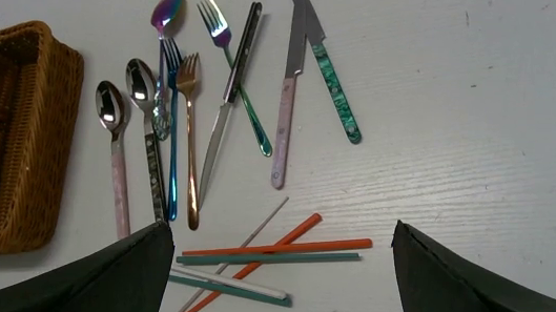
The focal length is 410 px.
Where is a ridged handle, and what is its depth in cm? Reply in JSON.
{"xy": [328, 73], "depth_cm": 41.1}
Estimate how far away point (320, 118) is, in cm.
40.9
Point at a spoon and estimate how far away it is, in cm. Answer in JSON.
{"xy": [108, 99], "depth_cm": 49.2}
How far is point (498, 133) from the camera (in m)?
0.345
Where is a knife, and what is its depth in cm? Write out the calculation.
Pixel: (255, 7)
Endpoints: (199, 194), (259, 2)
Size in pixels = sqrt((259 - 199)^2 + (194 - 2)^2) = 201 px
Physical size: about 21.9 cm
Depth = focal length * physical size / size in pixels = 410 * 21.9 / 201 = 44.7 cm
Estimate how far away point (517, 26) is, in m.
0.361
